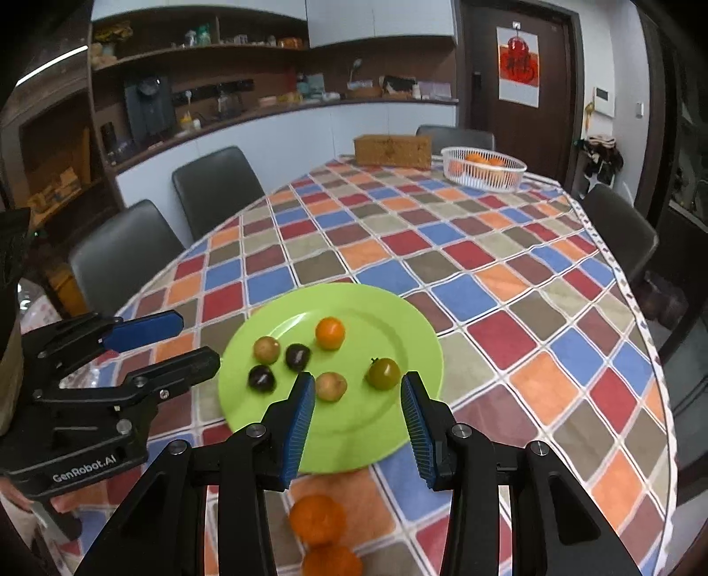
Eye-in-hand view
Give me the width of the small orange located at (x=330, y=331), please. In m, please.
0.030m wide.
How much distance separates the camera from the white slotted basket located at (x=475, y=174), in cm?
I'd say 63.9cm.
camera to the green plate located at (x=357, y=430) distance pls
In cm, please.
Somewhere near 20.7cm.
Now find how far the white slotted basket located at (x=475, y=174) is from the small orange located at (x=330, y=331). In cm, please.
~63.8cm
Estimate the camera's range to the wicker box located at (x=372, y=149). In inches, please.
31.2in or so.
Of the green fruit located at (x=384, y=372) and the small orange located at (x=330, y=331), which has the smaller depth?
Pretty sure it's the green fruit.
